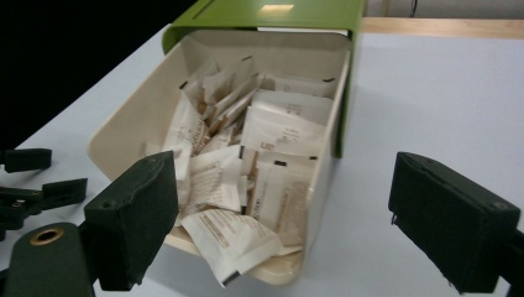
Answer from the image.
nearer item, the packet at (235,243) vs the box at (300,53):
the packet
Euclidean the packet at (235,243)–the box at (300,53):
0.143 meters
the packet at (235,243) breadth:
0.036 meters
